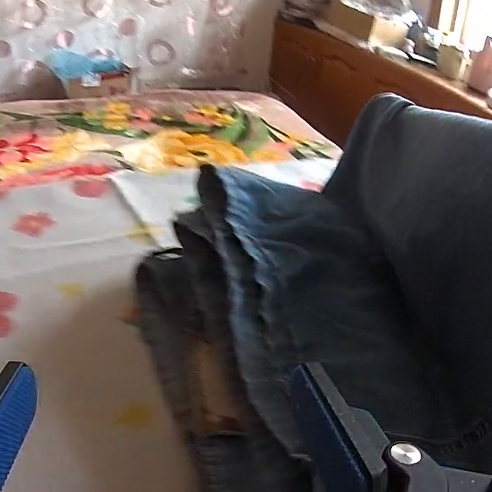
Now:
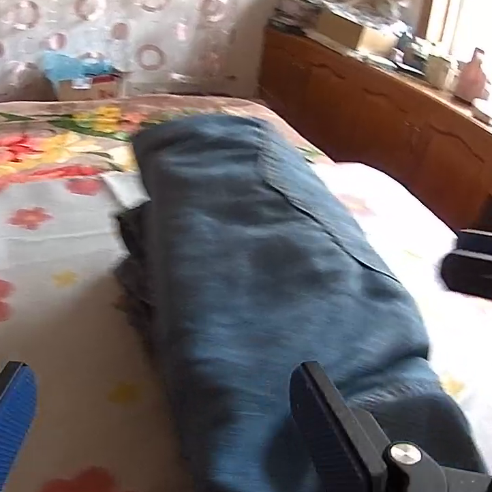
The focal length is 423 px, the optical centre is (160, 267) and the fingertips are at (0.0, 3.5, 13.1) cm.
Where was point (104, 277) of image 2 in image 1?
[112, 288]
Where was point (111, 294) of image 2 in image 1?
[119, 306]
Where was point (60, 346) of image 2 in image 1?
[66, 363]
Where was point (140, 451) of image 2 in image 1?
[150, 479]
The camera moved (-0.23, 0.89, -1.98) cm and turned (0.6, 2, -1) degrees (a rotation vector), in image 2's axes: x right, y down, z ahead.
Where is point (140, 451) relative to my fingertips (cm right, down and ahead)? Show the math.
Match in image 1: (150, 479)
Lens distortion: too large to triangulate
Depth by eye ≈ 21.0 cm
Right of the camera ≈ -1.1 cm
Down from the camera ≈ 9.8 cm
From the fingertips = (right, down, depth) − fingertips = (-1.1, 9.8, 21.0) − (0.0, 3.5, 13.1) = (-1.1, 6.3, 7.9) cm
Would the fingertips close on that exact spot? no
